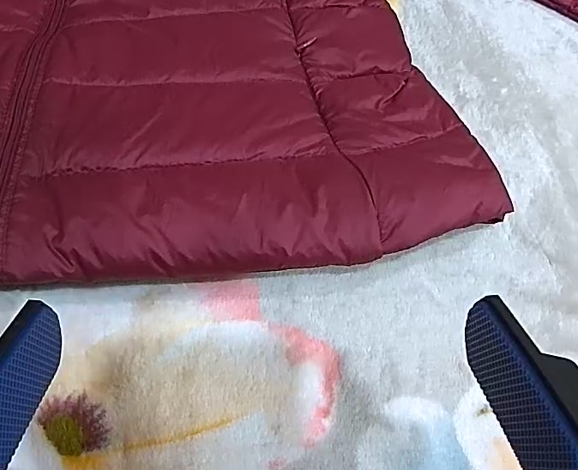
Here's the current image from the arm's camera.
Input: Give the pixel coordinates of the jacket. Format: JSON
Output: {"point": [121, 47]}
